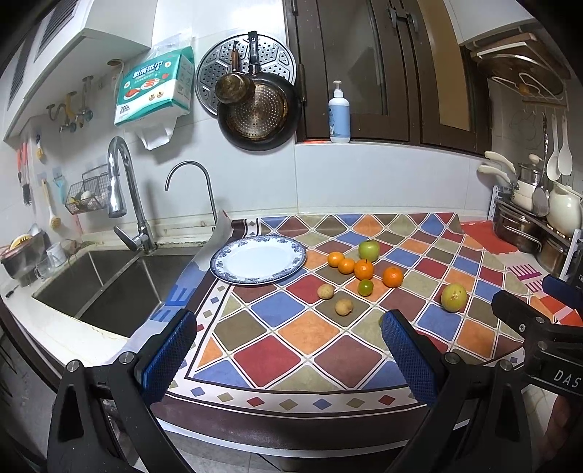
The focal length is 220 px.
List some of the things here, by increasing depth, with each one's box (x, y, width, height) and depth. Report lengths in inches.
1. yellow-green round fruit: [441, 283, 27, 30], 11.2 in
2. yellow-green round fruit: [358, 279, 15, 18], 14.4 in
3. silver kitchen faucet: [107, 136, 50, 117], 14.5 in
4. orange tangerine: [382, 266, 21, 22], 14.8 in
5. orange tangerine: [354, 259, 20, 22], 15.9 in
6. tissue paper pack: [114, 46, 81, 104], 16.0 in
7. orange tangerine: [338, 258, 17, 16], 16.9 in
8. orange tangerine: [328, 251, 17, 17], 17.8 in
9. green apple: [359, 240, 21, 22], 17.9 in
10. black frying pan: [218, 31, 83, 120], 19.9 in
11. blue and white plate: [210, 235, 96, 50], 20.2 in

